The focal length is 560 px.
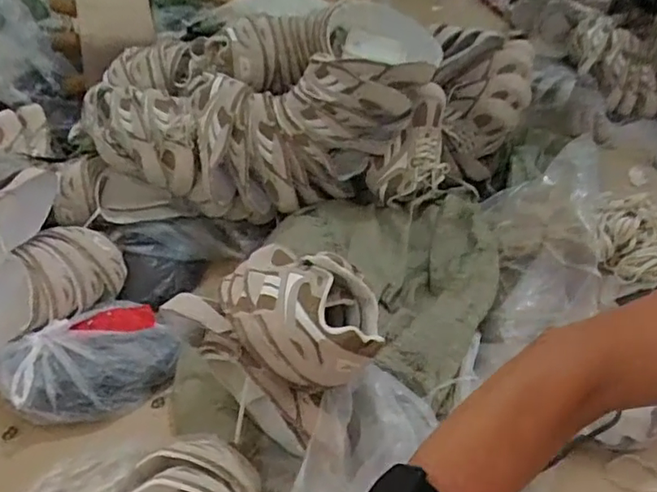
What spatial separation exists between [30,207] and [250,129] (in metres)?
0.396

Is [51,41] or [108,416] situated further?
[51,41]

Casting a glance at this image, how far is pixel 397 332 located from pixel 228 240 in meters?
0.512

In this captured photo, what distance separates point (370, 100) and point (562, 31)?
42.59 inches

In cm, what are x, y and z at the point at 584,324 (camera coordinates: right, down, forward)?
(15.0, 4.6, 31.9)

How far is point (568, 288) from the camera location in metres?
0.869

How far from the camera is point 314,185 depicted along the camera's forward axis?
1.144 meters

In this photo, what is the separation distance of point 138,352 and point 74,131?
0.522m

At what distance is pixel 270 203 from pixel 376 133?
25.3 cm

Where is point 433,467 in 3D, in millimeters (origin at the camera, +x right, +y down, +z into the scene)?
(55, 116, 290)

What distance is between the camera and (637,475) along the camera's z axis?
29.85 inches

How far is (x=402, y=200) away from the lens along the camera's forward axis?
1.148m

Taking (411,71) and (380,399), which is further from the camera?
(411,71)

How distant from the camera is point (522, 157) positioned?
1346 millimetres

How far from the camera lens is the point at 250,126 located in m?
1.081

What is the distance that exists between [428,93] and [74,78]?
0.954m

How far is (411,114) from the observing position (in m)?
1.081

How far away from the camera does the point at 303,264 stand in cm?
73.7

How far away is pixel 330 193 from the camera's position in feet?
3.804

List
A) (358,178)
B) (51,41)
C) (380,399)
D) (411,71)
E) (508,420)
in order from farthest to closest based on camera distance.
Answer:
(51,41) > (358,178) > (411,71) > (380,399) > (508,420)

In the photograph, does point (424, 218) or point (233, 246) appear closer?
point (424, 218)

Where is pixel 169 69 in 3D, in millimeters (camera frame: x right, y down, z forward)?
(-358, -401, 1301)

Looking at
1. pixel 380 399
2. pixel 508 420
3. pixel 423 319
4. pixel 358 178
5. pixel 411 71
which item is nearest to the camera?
pixel 508 420
